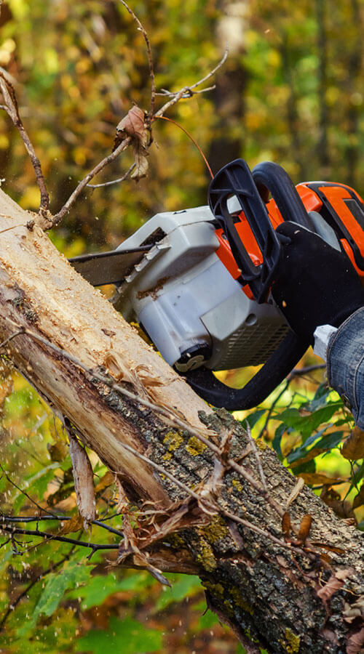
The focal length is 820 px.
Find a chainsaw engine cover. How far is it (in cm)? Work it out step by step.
Pixel: (194, 298)
Edge pixels: (139, 229), (250, 365)
Apparent span = sqrt((250 - 139)^2 + (365 - 229)^2) = 176 px
Real span: about 18.1 cm
Depth = focal length * real span / apparent span = 820 * 18.1 / 176 = 84.3 cm
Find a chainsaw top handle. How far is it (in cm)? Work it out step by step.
Pixel: (251, 272)
Edge pixels: (247, 408), (260, 163)
Apparent span = sqrt((260 - 247)^2 + (408 - 163)^2) = 245 px
Real span: about 24.4 cm
Depth = focal length * real span / apparent span = 820 * 24.4 / 245 = 81.7 cm
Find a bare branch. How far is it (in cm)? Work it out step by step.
Pixel: (88, 179)
Edge pixels: (48, 228), (129, 136)
Apparent span = sqrt((129 - 48)^2 + (228 - 136)^2) = 123 px
Real span: about 12.4 cm
Depth = focal length * real span / apparent span = 820 * 12.4 / 123 = 82.7 cm
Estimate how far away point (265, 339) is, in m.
0.88
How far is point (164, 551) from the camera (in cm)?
68.1
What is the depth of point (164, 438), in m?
0.70
